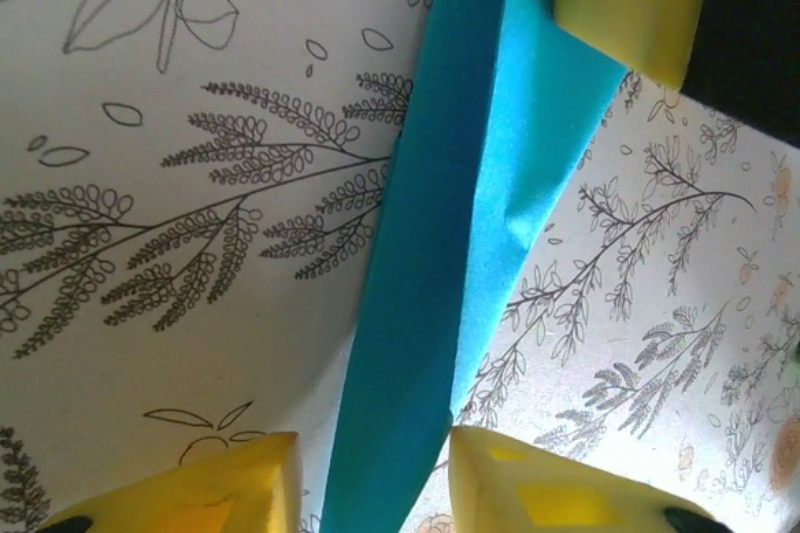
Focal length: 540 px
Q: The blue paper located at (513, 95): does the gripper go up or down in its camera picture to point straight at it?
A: up
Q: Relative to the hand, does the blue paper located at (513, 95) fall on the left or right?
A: right
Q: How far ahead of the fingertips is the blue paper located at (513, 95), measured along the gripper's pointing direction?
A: around 0.044 m
